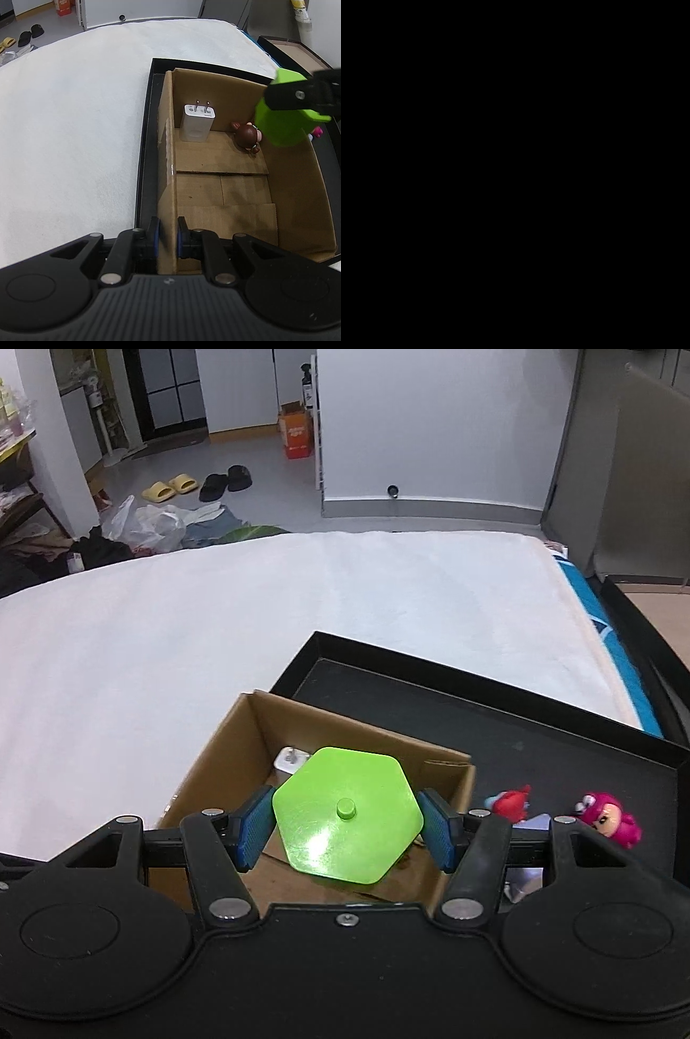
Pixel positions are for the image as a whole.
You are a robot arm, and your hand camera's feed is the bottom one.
What's the depth of the pink figurine located at (607,819) in this frame?
Looks like 9.5 inches.
How far into the scene is the spot at (330,856), counting from the camera?
The spot at (330,856) sits about 4.4 inches away.
Calculate the distance from the tray located at (522,715) to the red toy located at (512,803).
roughly 4.8 inches
Determine whether the green hexagonal block located at (347,816) is located at a distance greater than 7 inches from the camera. Return a boolean.
False
Tell me how far it is between the pink figurine located at (607,819) and the spot at (330,856).
9.7 inches
How far back from the lens is the tray located at (522,715)?
Somewhere near 13.2 inches.
